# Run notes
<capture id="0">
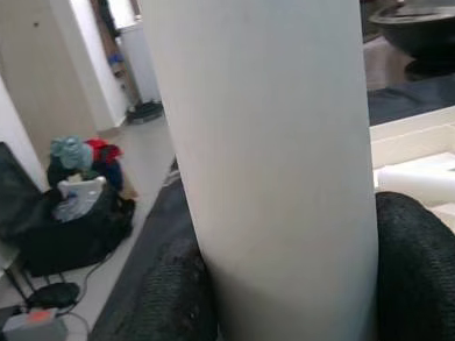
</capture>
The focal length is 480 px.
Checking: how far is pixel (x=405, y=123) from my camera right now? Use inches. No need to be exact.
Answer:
In this image, the depth of pixel (x=405, y=123) is roughly 21 in.
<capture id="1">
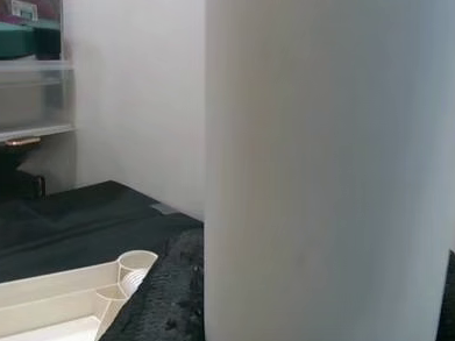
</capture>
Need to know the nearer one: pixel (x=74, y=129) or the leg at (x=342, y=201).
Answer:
Weighing pixel (x=74, y=129) against the leg at (x=342, y=201) for camera distance, the nearer is the leg at (x=342, y=201).
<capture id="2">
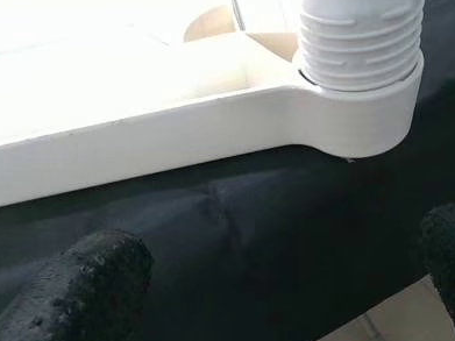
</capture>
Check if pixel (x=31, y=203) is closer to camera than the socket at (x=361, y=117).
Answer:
no
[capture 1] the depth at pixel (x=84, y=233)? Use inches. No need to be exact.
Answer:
Relative to the camera, pixel (x=84, y=233) sits at a depth of 31 in.
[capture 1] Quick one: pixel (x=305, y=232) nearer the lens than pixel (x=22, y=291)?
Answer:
yes
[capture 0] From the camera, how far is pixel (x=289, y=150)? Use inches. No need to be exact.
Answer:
The camera is separated from pixel (x=289, y=150) by 3 in.
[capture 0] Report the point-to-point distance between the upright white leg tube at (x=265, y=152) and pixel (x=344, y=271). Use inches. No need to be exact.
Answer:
The Euclidean distance from the upright white leg tube at (x=265, y=152) to pixel (x=344, y=271) measures 1 in.
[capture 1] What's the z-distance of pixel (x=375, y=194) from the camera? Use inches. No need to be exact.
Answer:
The estimated depth of pixel (x=375, y=194) from the camera is 2 in.
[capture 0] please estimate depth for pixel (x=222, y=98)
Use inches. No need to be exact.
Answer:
Pixel (x=222, y=98) has a depth from the camera of 3 in.
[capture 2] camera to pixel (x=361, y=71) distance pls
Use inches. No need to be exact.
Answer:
The range from the camera to pixel (x=361, y=71) is 7 in.
